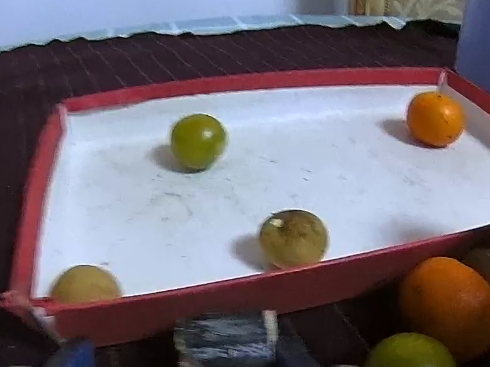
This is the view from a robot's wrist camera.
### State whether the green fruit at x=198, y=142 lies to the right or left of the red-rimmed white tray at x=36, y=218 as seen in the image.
Right.

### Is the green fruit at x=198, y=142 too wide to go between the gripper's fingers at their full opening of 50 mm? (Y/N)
N.

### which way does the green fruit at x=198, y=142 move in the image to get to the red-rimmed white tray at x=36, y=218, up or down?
Down.

